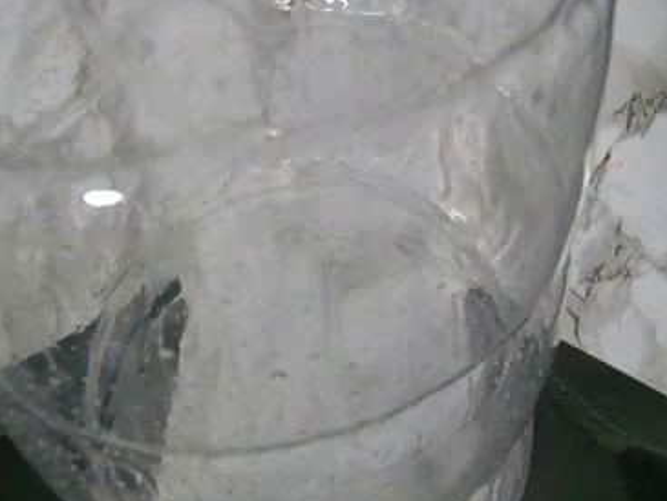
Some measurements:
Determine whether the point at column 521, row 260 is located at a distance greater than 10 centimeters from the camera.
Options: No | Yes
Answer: Yes
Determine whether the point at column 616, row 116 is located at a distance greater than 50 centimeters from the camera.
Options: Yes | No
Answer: No
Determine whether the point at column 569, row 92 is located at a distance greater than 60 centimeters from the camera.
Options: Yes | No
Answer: No
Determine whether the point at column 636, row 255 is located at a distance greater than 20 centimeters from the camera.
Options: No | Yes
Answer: Yes
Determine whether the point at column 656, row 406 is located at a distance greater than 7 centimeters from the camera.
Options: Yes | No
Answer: Yes
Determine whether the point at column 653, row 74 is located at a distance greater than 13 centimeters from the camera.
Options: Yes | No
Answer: Yes
